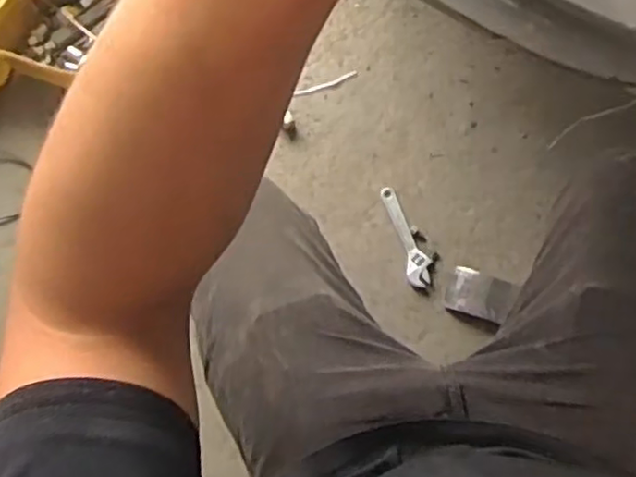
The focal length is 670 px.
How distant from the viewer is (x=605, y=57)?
29.2 cm

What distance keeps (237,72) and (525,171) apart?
783 mm

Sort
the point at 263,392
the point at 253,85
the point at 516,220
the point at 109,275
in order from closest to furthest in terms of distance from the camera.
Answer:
the point at 253,85 < the point at 109,275 < the point at 263,392 < the point at 516,220

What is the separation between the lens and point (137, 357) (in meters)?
0.265

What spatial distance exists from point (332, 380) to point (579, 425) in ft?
0.697

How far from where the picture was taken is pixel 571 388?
21.90 inches

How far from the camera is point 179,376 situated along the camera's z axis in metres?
0.291

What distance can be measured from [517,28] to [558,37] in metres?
0.019

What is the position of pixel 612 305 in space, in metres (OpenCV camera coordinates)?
(0.254, 0.058, 0.569)

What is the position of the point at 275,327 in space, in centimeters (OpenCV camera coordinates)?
(-3.9, 8.2, 61.9)

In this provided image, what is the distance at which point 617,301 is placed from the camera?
0.569 m

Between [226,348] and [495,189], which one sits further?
[495,189]

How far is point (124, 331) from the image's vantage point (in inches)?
10.32

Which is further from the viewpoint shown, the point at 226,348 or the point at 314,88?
the point at 314,88

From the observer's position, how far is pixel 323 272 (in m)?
0.680

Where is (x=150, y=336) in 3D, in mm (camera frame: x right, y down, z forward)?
(-66, 39, 267)

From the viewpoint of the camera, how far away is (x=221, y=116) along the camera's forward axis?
200 millimetres

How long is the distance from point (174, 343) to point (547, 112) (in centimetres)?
75.6

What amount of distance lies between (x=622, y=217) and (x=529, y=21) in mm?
349

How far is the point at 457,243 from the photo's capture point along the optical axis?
919mm

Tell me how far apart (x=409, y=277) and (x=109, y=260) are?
70.1cm

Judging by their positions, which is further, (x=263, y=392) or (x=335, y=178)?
(x=335, y=178)

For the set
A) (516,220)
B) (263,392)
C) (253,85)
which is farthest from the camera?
(516,220)
